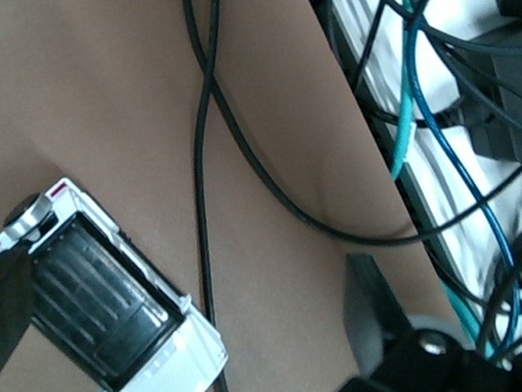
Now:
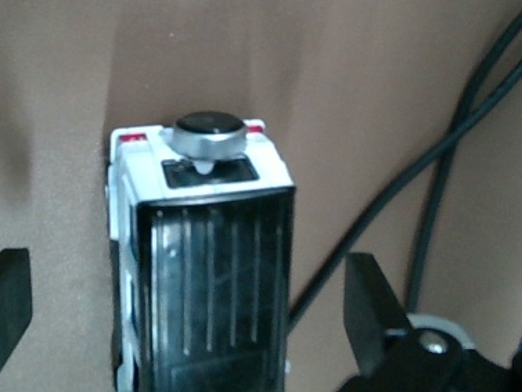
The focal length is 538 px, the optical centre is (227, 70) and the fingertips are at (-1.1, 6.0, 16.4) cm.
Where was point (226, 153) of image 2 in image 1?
[40, 218]
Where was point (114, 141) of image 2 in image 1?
out of view
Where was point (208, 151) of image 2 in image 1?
[29, 226]
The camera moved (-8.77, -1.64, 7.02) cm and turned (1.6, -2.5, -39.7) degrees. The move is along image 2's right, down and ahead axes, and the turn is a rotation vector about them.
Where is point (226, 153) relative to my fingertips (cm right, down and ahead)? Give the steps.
In image 1: (40, 218)
Lens distortion: small
Corrected for the turn = (40, 218) rotated by (-1.6, 2.5, 39.7) degrees = (8, 86)
Parallax in x = 8 - 226 = -218 px
Pixels from centre = 8 - 227 = -219 px
Depth = (focal length * move right - pixels from centre * move ahead) / parallax = (538 * (-8.77) - (-219) * 7.02) / (-218) = (-4718.26 - (-1537.38)) / (-218) = -3180.88 / (-218) = 14.6 cm
Right of the camera = (x - centre x) * depth / focal length = (226 - 227) * 14.6 / 538 = 0.0 cm
Down from the camera = (y - centre y) * depth / focal length = (153 - 70) * 14.6 / 538 = 2.3 cm
From the fingertips = (right, down, depth) - fingertips = (0.0, 2.3, 14.6) - (-1.1, 6.0, 16.4) = (1.1, -3.7, -1.8) cm
Is that point where the fingertips would close? no
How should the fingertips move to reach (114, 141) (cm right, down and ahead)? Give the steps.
In image 1: out of view, so can't triangulate
Estimated depth: about 16.6 cm
Right of the camera = (x - centre x) * depth / focal length = (114 - 227) * 16.6 / 538 = -3.5 cm
Down from the camera = (y - centre y) * depth / focal length = (141 - 70) * 16.6 / 538 = 2.2 cm
From the fingertips = (right, down, depth) - fingertips = (-3.5, 2.2, 16.6) - (-1.1, 6.0, 16.4) = (-2.4, -3.8, 0.2) cm
Is that point where the fingertips would close? no
